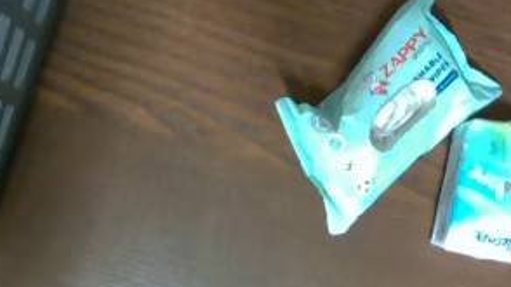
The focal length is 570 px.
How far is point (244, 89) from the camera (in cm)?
34.1
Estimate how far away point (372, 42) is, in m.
0.334
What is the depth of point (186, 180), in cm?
34.5
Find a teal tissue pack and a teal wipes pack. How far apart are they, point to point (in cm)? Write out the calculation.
Teal tissue pack: pixel (503, 159), depth ~ 30.3 cm
Teal wipes pack: pixel (414, 89), depth ~ 29.6 cm
Offset across the image ~ 6.2 cm
Depth offset = 30.3 - 29.6 = 0.7 cm
Total distance = sqrt(offset across the image**2 + depth offset**2) = sqrt(6.2**2 + 0.7**2) = 6.2 cm
